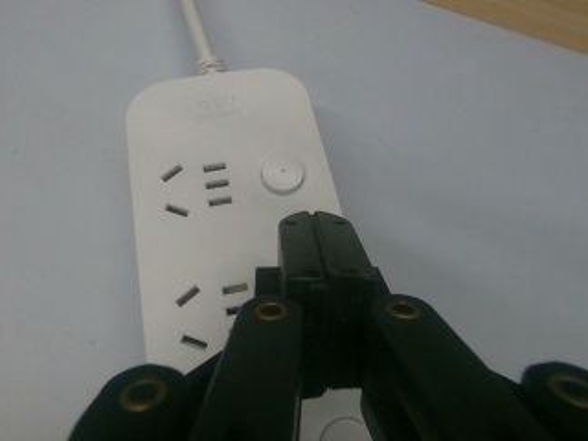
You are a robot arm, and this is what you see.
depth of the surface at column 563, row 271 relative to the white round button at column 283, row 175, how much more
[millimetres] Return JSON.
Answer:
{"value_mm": 36}
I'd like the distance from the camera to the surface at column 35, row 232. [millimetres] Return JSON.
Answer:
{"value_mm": 151}
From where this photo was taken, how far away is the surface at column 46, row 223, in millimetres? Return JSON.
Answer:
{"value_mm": 153}
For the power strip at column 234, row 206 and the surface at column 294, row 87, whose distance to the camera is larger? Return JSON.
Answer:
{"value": "surface at column 294, row 87"}
